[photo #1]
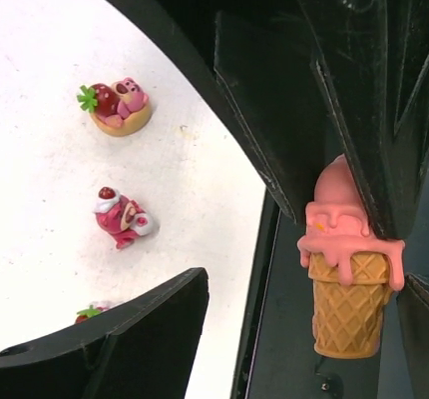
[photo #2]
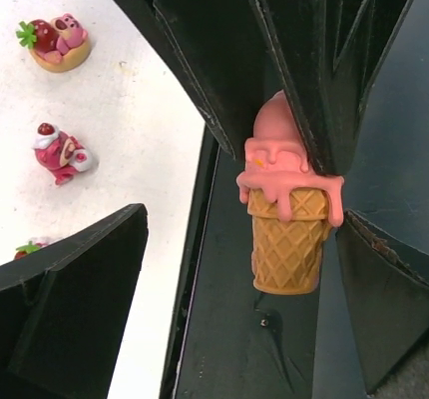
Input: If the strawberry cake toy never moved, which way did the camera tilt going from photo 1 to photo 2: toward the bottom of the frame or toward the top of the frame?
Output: Toward the bottom of the frame.
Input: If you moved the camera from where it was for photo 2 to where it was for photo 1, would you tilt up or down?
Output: Up.
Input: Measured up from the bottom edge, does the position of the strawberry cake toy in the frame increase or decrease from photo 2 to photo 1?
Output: Decrease.
